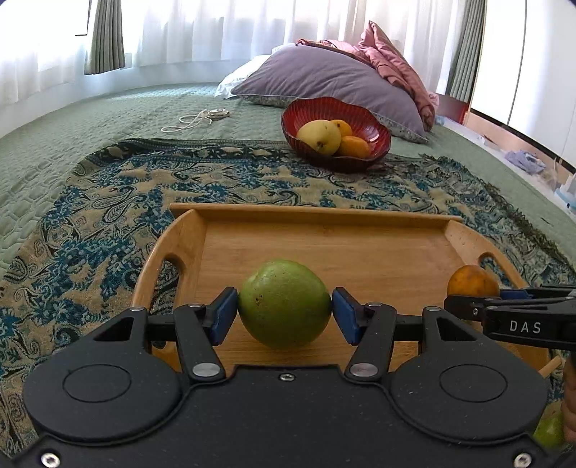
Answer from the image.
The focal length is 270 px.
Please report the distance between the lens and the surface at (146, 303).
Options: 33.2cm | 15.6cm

15.6cm

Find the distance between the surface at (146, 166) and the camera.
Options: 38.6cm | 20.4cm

38.6cm

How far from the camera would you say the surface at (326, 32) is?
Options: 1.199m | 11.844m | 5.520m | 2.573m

1.199m

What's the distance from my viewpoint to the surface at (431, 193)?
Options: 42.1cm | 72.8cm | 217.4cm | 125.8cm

42.1cm

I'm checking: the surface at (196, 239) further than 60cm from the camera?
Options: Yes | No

No

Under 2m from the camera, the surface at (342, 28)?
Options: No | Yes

Yes

